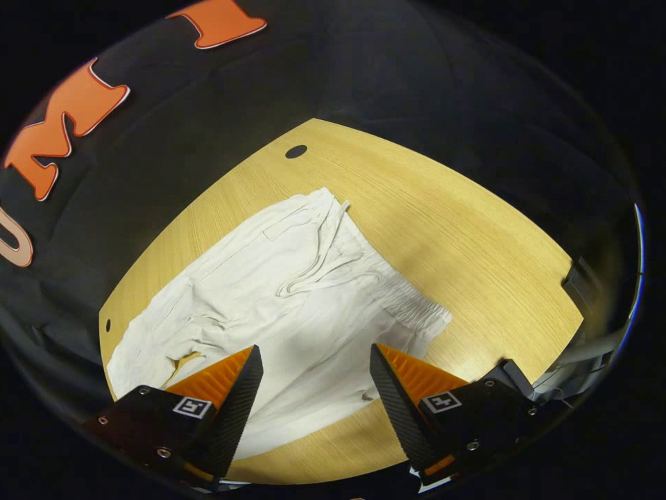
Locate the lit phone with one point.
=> not found
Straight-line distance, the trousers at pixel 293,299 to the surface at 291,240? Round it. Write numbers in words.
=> nine centimetres
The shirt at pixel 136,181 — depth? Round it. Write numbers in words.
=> can't see any shirt
